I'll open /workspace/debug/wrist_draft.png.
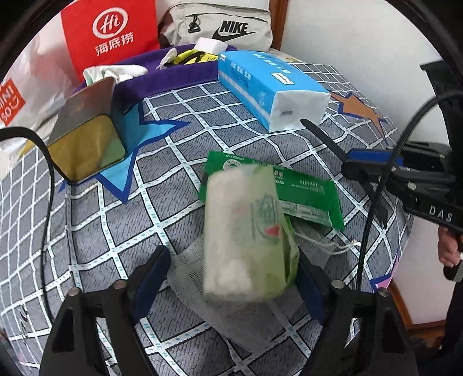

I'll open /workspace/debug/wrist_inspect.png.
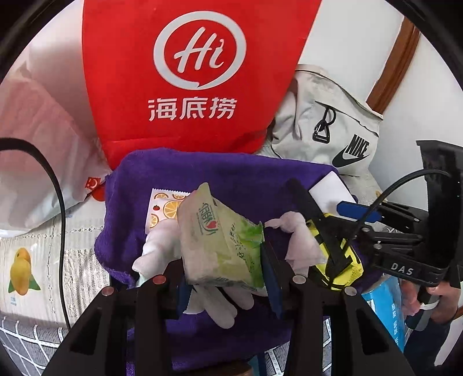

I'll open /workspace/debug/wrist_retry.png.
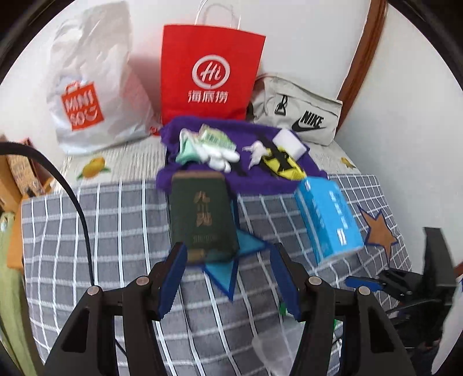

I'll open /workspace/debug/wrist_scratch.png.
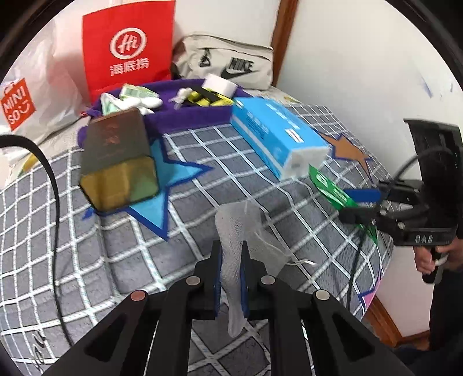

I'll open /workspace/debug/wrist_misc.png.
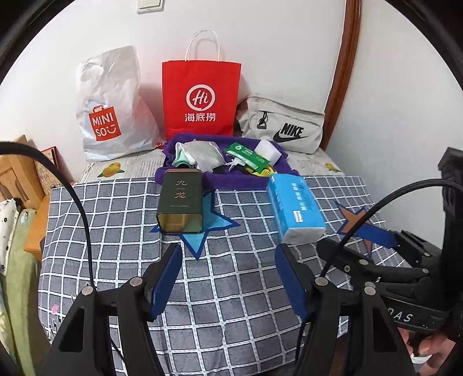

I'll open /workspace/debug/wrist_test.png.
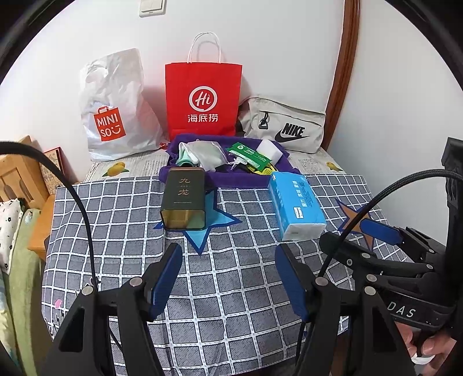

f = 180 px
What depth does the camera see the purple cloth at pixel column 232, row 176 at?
Approx. 40.7cm.
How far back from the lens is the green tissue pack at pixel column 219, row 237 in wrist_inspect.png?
Approx. 8.3cm.
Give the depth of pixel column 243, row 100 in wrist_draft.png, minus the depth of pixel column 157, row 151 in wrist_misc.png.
-30.0cm.
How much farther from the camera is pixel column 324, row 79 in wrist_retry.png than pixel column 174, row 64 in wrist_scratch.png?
13.9cm.
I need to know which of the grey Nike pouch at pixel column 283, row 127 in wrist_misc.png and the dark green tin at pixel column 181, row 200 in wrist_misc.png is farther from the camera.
The grey Nike pouch.
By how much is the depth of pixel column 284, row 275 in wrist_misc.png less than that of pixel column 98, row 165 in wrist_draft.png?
4.9cm.
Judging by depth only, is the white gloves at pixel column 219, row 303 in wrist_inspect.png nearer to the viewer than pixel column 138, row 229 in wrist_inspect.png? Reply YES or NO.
YES.
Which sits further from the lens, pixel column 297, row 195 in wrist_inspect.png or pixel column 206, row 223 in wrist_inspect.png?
Pixel column 297, row 195 in wrist_inspect.png.
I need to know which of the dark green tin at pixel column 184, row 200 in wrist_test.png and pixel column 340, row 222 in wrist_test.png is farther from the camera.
Pixel column 340, row 222 in wrist_test.png.
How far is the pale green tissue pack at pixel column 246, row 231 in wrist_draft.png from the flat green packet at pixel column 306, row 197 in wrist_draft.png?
Approx. 8.3cm.
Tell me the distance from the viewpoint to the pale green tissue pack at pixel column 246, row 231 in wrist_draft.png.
Approx. 8.7cm.
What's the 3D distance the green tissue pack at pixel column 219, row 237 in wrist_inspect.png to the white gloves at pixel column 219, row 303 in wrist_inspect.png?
Approx. 7.3cm.
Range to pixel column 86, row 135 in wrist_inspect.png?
Approx. 15.7cm.
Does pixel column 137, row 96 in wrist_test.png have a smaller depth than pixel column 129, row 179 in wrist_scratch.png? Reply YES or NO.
NO.
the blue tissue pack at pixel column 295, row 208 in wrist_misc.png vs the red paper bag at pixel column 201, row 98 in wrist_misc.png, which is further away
The red paper bag.
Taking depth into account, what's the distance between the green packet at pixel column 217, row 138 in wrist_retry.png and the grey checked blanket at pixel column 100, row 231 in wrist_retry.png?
Approx. 26.4cm.
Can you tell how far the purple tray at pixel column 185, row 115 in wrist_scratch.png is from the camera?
Approx. 25.3cm.
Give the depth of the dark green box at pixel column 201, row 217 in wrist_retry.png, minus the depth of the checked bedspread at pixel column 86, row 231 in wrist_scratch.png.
6.8cm.
